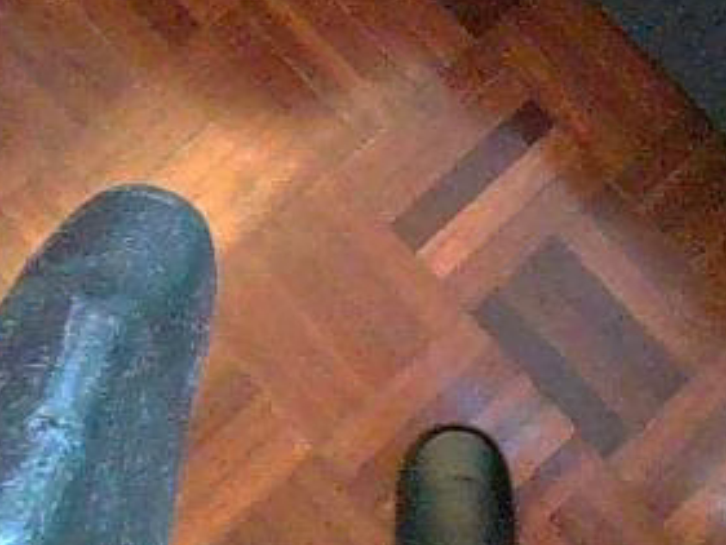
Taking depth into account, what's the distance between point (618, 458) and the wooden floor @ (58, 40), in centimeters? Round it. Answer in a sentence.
The distance from point (618, 458) to the wooden floor @ (58, 40) is 45 cm.
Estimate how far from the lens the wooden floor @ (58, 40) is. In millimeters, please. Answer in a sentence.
Seen from the camera, the wooden floor @ (58, 40) lies at a depth of 686 mm.
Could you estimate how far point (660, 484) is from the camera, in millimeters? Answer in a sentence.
The range from the camera to point (660, 484) is 653 mm.
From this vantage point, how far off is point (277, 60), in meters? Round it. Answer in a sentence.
From the lens, point (277, 60) is about 0.68 m away.
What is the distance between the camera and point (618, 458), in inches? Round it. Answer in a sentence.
The camera is separated from point (618, 458) by 26 in.
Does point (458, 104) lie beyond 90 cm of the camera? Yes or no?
no
